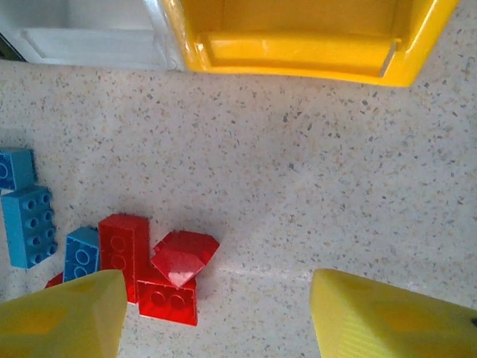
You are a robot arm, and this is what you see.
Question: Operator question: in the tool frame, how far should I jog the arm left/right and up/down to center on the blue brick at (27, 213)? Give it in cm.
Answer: 15.4 centimeters left; 8.9 centimeters down

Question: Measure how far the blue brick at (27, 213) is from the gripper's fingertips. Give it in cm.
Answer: ~23.8 centimeters

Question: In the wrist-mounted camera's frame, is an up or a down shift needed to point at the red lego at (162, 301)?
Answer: down

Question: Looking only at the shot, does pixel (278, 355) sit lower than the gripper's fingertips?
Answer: yes

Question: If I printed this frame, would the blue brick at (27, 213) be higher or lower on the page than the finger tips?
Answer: higher

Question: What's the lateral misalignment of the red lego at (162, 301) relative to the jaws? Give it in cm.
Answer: 4.0 centimeters left

